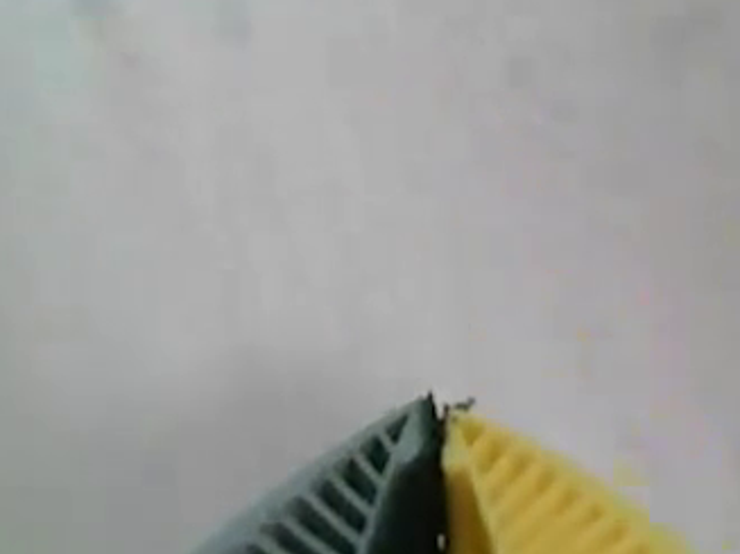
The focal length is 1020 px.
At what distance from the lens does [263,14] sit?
17.0 centimetres

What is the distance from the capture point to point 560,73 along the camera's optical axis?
155mm

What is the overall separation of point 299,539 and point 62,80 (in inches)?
4.07

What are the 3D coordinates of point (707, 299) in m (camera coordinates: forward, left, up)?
(0.143, -0.048, -0.003)

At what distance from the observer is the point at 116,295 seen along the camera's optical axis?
0.164m

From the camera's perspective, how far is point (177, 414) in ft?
0.517

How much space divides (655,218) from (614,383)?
25mm

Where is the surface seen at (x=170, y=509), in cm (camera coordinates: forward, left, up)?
(15.5, 2.8, -3.4)

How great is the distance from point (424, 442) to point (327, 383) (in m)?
0.039

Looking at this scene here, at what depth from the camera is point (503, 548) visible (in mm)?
100

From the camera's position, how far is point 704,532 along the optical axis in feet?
0.448

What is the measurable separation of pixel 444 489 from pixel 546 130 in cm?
6.2

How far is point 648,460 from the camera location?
0.140m

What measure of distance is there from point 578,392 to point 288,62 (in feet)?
0.231

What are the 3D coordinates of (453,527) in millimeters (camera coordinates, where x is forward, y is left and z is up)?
(118, -10, -29)

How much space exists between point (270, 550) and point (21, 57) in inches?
4.37

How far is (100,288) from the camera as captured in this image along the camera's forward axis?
0.165m

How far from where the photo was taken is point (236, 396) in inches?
6.15
